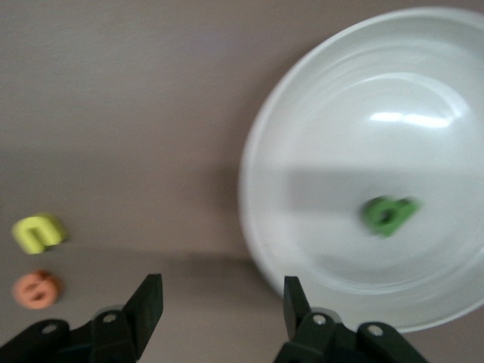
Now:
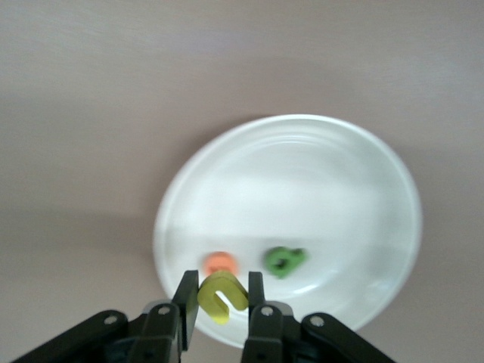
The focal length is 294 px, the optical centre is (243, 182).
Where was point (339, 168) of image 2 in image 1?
[452, 88]
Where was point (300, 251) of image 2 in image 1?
[409, 199]
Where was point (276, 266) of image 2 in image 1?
[380, 222]
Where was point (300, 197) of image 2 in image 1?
[404, 131]
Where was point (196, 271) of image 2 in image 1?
on the gripper
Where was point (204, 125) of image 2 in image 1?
[285, 51]
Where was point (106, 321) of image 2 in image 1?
on the gripper
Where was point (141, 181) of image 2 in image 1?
[212, 125]
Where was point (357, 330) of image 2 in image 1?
[483, 309]
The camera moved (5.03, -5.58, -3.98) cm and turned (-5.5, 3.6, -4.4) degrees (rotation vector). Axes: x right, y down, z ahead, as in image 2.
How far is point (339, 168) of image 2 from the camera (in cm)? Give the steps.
Same point in image 1: (452, 88)
Lens distortion: small
With the camera's turn undone = (452, 88) rotated by (5.5, -3.6, 4.4) degrees = (439, 76)
Disparity in x = 439 − 339 = 100 px
Pixels from centre = 439 − 243 = 196 px
Depth = (focal length × move right − pixels from centre × move ahead) / disparity = (294 × 5.03 − 196 × (-3.98)) / 100 = (1478.82 − (-780.08)) / 100 = 2258.9 / 100 = 22.6 cm
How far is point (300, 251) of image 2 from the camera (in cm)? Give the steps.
Same point in image 1: (409, 199)
Lens distortion: small
With the camera's turn undone = (409, 199) rotated by (5.5, -3.6, 4.4) degrees = (384, 182)
Disparity in x = 384 − 300 = 84 px
Pixels from centre = 384 − 243 = 141 px
Depth = (focal length × move right − pixels from centre × move ahead) / disparity = (294 × 5.03 − 141 × (-3.98)) / 84 = (1478.82 − (-561.18)) / 84 = 2040 / 84 = 24.3 cm
